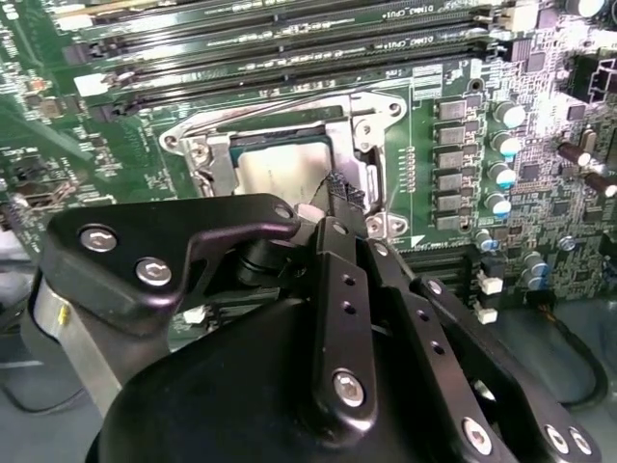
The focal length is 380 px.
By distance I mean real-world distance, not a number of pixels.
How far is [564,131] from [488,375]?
0.117 meters

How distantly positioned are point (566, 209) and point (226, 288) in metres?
0.162

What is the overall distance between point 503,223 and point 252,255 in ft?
0.433

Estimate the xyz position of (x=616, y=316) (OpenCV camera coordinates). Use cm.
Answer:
(16.0, 4.5, 19.6)

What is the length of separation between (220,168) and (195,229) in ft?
0.254

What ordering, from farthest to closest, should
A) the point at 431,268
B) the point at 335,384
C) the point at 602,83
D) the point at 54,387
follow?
the point at 54,387 > the point at 431,268 > the point at 602,83 > the point at 335,384

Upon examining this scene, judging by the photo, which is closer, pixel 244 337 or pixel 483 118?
pixel 244 337

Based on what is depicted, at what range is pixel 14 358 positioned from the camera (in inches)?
9.23

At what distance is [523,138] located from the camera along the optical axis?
0.158 m

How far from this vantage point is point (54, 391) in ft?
0.693

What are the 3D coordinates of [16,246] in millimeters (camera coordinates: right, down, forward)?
(-163, 9, 212)

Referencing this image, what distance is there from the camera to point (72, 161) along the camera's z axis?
168 mm

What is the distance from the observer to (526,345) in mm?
190

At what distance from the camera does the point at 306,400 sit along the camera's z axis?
63mm

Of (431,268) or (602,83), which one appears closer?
(602,83)

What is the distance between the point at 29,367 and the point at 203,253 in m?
0.212

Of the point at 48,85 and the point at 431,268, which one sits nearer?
the point at 48,85

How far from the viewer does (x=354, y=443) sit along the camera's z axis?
6.1cm

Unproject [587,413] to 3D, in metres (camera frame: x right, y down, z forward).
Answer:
(0.118, 0.077, 0.159)

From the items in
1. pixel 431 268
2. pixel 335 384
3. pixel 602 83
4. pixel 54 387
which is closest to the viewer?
pixel 335 384

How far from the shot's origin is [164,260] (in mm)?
77

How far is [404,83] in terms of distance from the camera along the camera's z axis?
14.8 centimetres

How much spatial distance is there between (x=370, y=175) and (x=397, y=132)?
2.1cm
